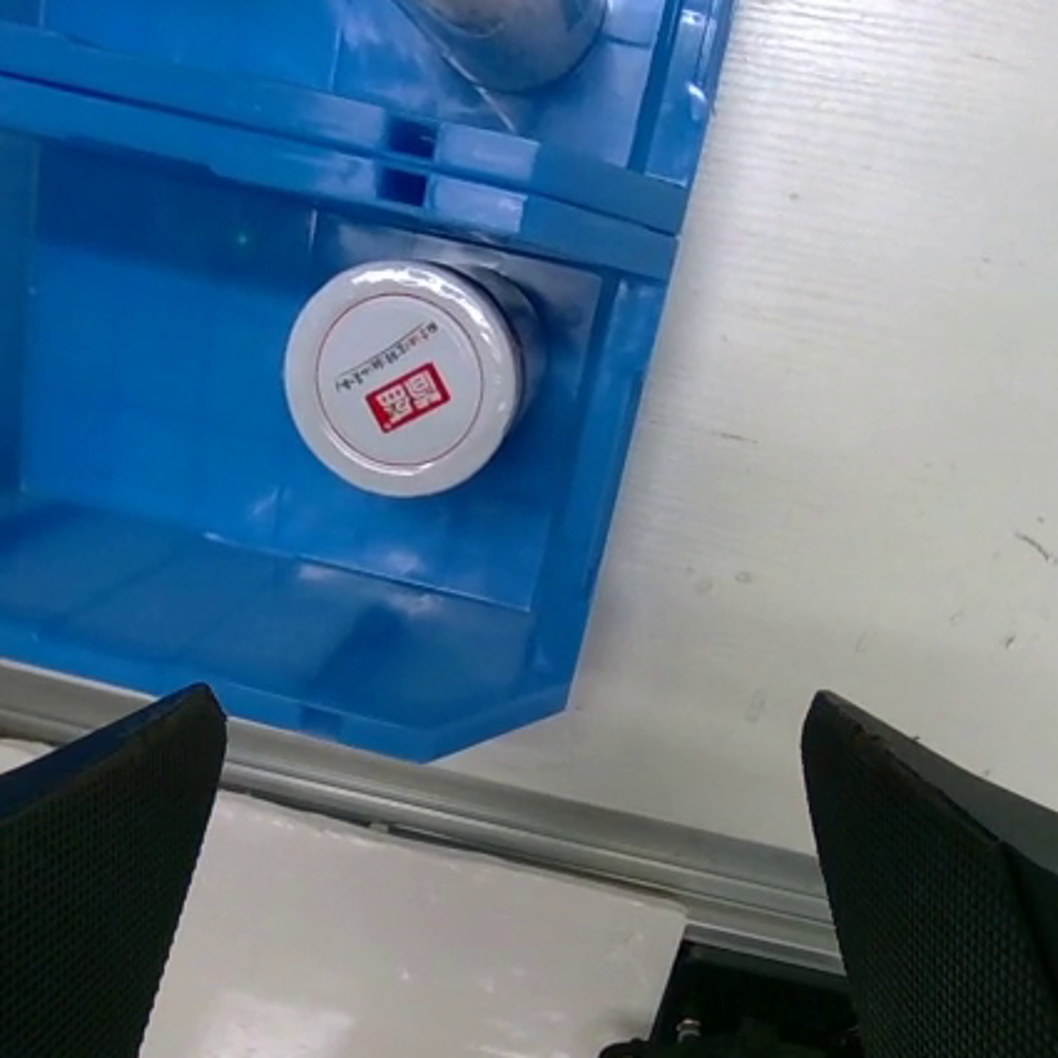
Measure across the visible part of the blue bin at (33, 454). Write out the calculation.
Physical span ≈ 14.9 cm
Edge pixels: (89, 676), (217, 126)
Apparent span = sqrt((217 - 89)^2 + (676 - 126)^2) = 565 px
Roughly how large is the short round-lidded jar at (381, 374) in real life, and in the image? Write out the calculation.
Physical span ≈ 6.4 cm
Edge pixels: (285, 359), (528, 398)
Apparent span = sqrt((528 - 285)^2 + (398 - 359)^2) = 246 px
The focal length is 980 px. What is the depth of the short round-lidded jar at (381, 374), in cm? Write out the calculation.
Distance from the camera = focal length * physical span / apparent span = 980 * 6.4 / 246 = 25.5 cm
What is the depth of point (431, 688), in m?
0.297
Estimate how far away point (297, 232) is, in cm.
33.7
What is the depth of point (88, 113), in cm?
22.7
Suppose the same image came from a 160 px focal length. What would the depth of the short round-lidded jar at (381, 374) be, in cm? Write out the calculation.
Distance from the camera = focal length * physical span / apparent span = 160 * 6.4 / 246 = 4.2 cm
